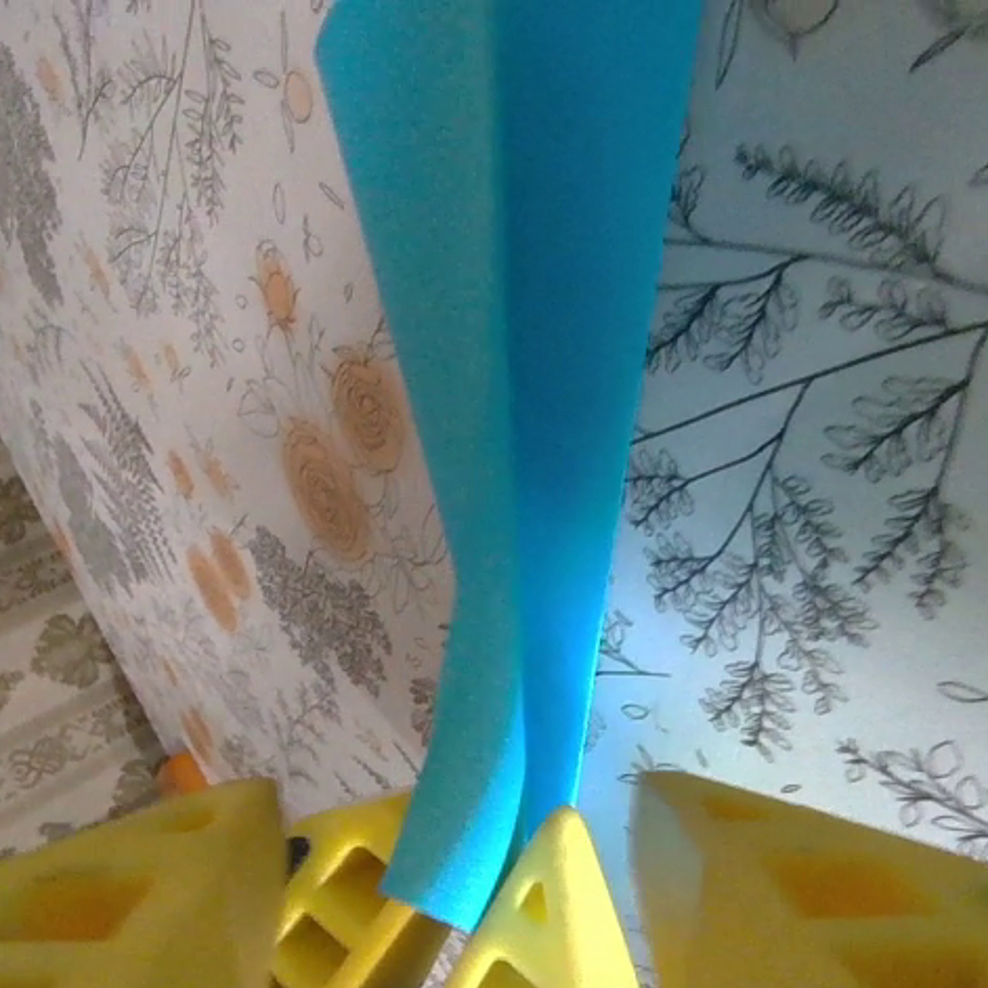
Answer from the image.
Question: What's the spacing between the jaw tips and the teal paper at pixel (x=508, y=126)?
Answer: 8.2 centimeters.

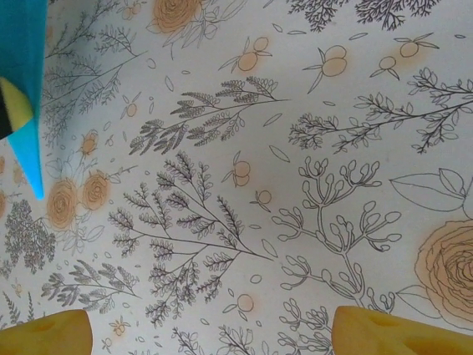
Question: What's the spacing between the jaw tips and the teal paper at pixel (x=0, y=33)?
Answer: 23.0 centimeters.

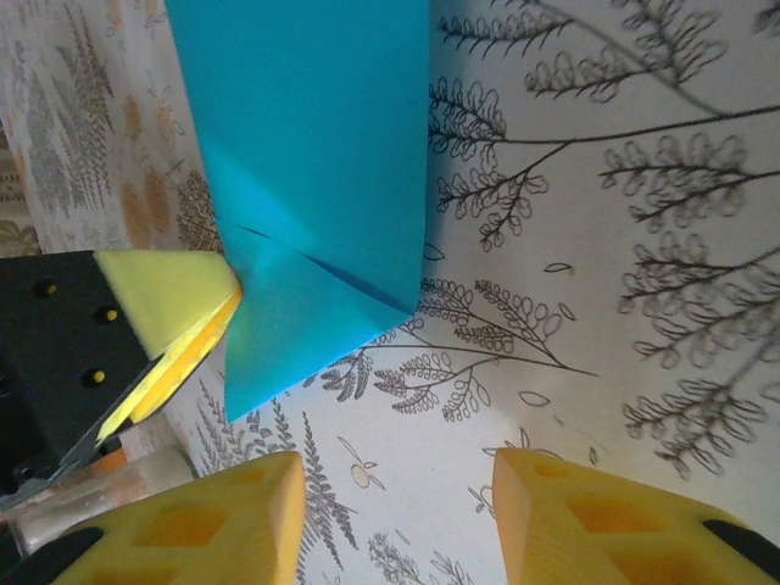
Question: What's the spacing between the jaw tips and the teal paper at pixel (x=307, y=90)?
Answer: 8.7 centimeters.

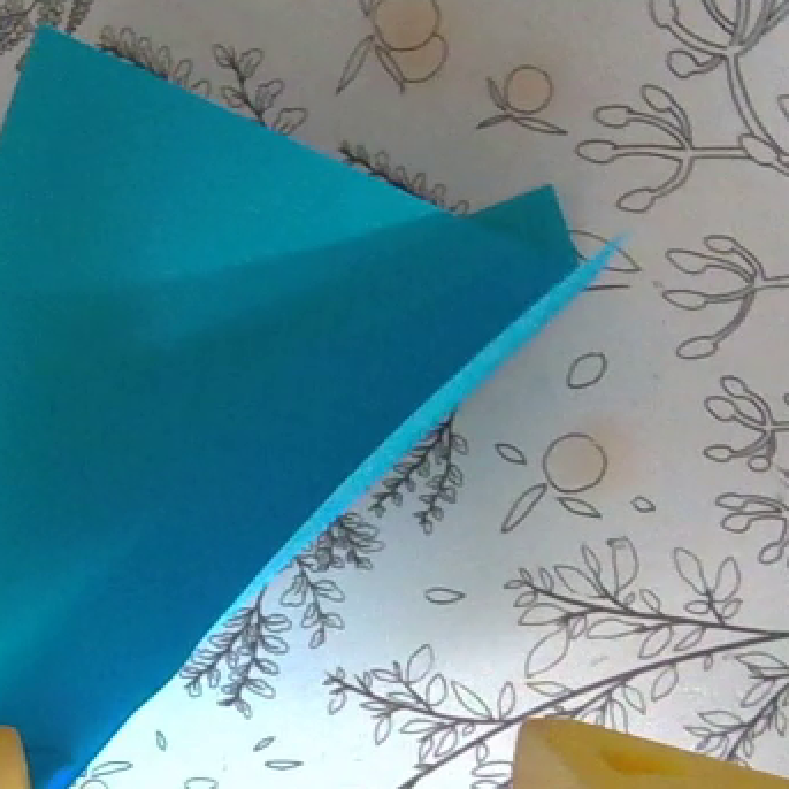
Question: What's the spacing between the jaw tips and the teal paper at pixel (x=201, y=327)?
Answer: 6.8 centimeters.

